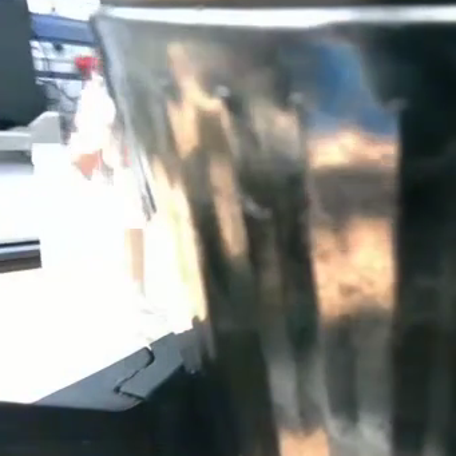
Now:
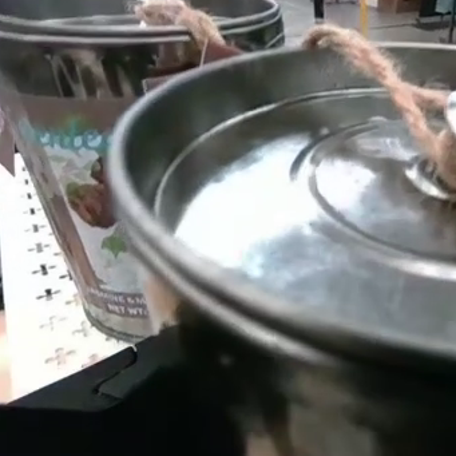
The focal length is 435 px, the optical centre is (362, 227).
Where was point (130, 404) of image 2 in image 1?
on the gripper
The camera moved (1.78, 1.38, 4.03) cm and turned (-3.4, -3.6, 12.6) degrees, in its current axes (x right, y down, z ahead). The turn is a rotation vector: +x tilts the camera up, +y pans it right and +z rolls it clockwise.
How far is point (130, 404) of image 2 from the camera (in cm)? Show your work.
Match in image 1: it moves with the camera, so can't triangulate
Depth ≈ 6.0 cm
